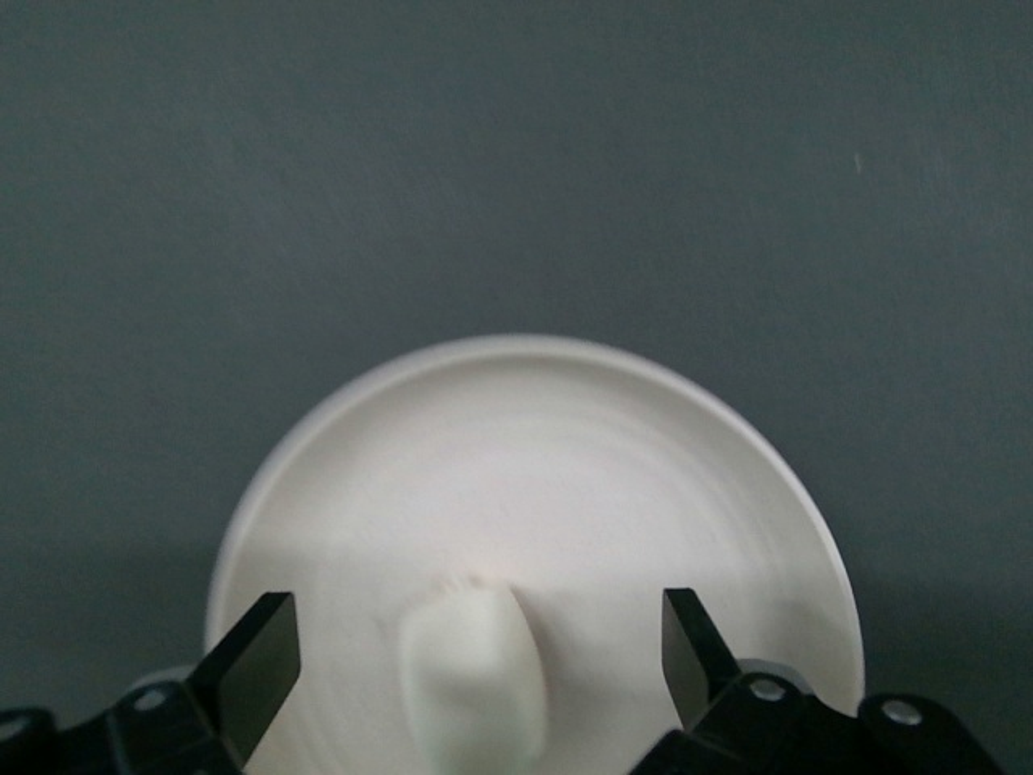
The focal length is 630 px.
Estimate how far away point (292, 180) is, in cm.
22.2
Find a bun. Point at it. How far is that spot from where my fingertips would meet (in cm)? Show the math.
Where the fingertips would meet: pixel (482, 631), depth ≈ 16.4 cm
Bun: pixel (470, 672), depth ≈ 20.7 cm
Ahead = object depth − fingertip depth = 20.7 − 16.4 = 4.3 cm
Right of the fingertips ≈ -0.7 cm
Down from the fingertips ≈ 3.0 cm
Straight-line distance = √(ahead² + right² + down²) = √(4.3² + (-0.7)² + 3.0²) = 5.3 cm
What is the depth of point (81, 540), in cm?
23.1
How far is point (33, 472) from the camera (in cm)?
23.2
